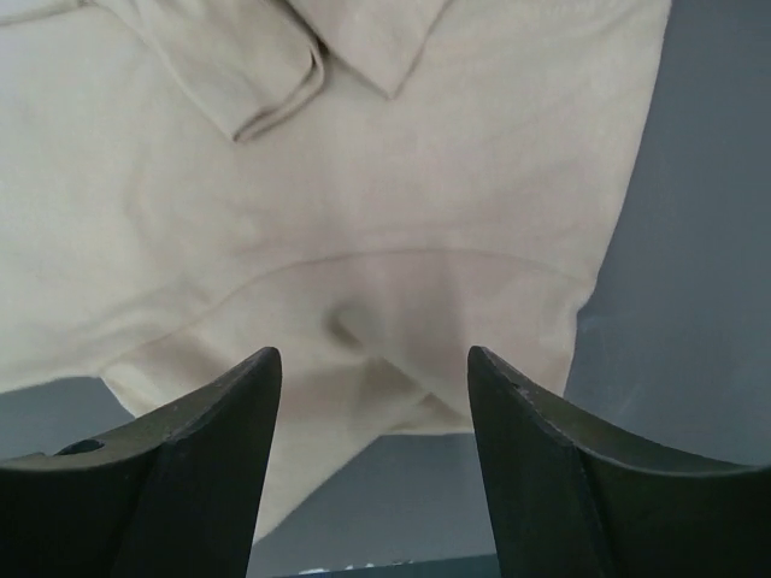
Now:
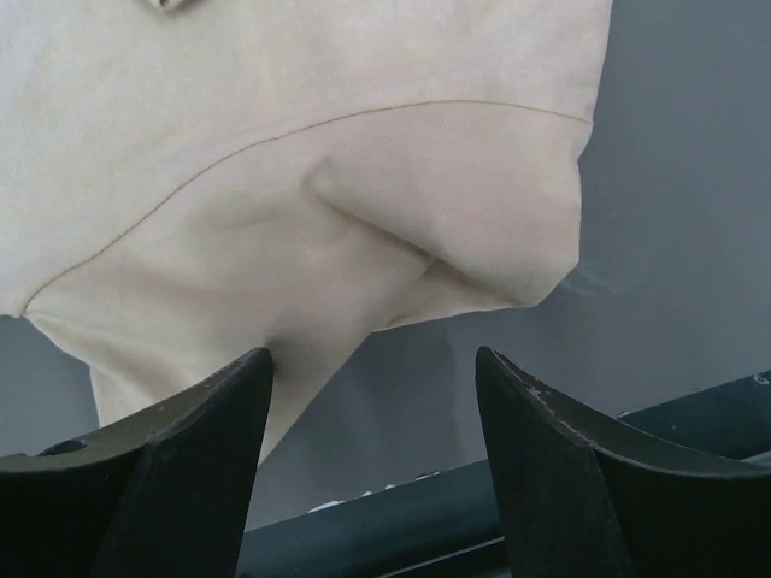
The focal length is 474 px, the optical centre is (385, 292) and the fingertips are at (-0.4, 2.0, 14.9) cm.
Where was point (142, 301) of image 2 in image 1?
[189, 387]
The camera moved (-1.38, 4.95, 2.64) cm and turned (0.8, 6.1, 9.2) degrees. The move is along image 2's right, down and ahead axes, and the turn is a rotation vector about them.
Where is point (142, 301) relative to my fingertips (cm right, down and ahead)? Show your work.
Same point in image 1: (189, 387)
Lens distortion: small
Corrected for the turn = (189, 387) rotated by (-0.8, -6.1, -9.2) degrees = (146, 435)
Disparity in y = 435 - 301 = 134 px
Pixels from centre = 435 - 292 = 143 px
Depth = (focal length × move down - pixels from centre × move ahead) / disparity = (474 × 4.95 - 143 × 2.64) / 134 = (2346.3 - 377.52) / 134 = 1968.78 / 134 = 14.7 cm
Right of the camera = (x - centre x) × depth / focal length = (142 - 385) × 14.7 / 474 = -7.5 cm
Down from the camera = (y - centre y) × depth / focal length = (301 - 292) × 14.7 / 474 = 0.3 cm
Offset = (right, down, depth) - fingertips = (-7.5, 0.3, 14.7) - (-0.4, 2.0, 14.9) = (-7.1, -1.7, -0.2) cm
Between the fingers? no
